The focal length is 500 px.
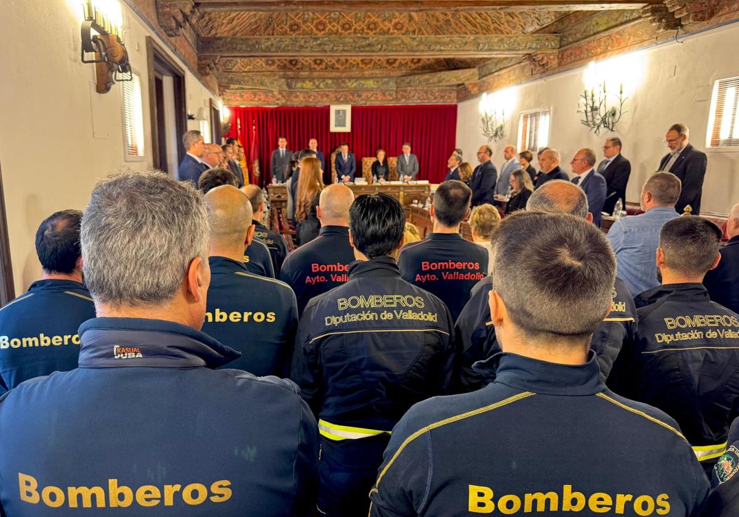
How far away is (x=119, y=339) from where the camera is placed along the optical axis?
0.71 m

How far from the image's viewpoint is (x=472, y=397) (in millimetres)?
767

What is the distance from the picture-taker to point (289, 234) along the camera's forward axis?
7043mm

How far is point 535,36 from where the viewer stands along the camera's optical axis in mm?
7773

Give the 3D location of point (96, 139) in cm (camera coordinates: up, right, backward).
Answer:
(78, -178, -324)

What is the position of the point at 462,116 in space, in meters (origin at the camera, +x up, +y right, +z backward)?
(3.66, 2.40, -12.81)

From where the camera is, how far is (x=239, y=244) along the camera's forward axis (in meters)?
1.74

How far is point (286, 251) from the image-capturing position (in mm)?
3154

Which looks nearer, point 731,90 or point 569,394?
point 569,394

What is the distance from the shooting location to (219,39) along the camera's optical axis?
7820mm

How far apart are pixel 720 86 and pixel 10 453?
609 centimetres

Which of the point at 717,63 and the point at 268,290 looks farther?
the point at 717,63

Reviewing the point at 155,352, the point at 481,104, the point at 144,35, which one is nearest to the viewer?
the point at 155,352

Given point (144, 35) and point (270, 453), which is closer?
point (270, 453)

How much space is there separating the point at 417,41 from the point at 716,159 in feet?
15.5

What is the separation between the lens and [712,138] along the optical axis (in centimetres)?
496

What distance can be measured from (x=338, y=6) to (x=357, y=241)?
16.2ft

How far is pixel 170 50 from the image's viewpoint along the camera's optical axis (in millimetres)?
5668

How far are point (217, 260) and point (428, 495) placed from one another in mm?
1106

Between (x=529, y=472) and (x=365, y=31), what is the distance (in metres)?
9.40

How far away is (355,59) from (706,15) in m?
7.63

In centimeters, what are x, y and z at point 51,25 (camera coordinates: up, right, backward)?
(121, -165, -258)

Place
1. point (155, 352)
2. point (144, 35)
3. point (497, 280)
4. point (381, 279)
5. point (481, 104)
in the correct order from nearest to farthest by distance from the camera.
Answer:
point (155, 352)
point (497, 280)
point (381, 279)
point (144, 35)
point (481, 104)
